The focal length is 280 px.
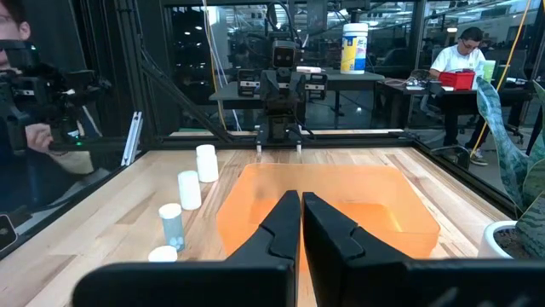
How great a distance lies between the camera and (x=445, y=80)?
2137mm

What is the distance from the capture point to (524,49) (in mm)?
2650

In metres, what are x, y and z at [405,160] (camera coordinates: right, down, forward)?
(0.307, 0.016, 0.659)

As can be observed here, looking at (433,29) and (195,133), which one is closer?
(195,133)

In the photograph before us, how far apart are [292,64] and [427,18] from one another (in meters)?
3.276

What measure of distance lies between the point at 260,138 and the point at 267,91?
21.0cm

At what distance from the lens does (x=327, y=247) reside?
0.070m

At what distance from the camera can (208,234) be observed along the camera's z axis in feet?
1.328

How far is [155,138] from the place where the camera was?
76.3cm

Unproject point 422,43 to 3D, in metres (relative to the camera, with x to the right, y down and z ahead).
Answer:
(1.670, -1.267, 3.146)

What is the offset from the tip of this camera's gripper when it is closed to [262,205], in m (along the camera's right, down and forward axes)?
(-0.036, 0.070, 0.360)

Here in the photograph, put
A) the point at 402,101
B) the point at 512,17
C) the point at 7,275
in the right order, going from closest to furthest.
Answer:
the point at 7,275, the point at 402,101, the point at 512,17

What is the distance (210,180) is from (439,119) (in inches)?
115.78

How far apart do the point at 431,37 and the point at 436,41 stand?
69 mm

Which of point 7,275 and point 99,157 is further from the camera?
point 99,157

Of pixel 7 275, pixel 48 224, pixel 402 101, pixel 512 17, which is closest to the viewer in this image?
pixel 7 275

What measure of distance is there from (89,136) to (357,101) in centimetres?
291.9

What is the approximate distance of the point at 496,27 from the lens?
2945 mm

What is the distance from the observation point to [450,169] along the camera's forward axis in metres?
0.587

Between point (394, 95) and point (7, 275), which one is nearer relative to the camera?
point (7, 275)

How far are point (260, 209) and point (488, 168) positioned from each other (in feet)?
9.455

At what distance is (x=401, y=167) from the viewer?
2.034 feet

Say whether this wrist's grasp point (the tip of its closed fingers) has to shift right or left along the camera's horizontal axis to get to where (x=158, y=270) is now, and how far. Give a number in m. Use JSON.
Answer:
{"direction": "left", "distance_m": 0.026}

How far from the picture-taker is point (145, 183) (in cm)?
56.7

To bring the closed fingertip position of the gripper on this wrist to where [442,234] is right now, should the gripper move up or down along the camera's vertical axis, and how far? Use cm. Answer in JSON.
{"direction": "down", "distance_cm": 9.6}

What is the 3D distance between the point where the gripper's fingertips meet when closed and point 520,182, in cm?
24.8

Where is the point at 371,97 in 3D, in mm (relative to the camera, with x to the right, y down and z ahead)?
(1088, -653, 3184)
